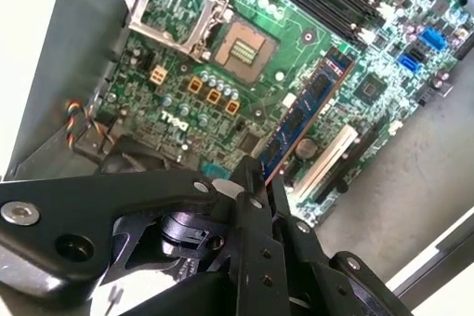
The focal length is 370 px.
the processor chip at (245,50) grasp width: 3.9 centimeters
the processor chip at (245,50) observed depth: 30.3 centimeters
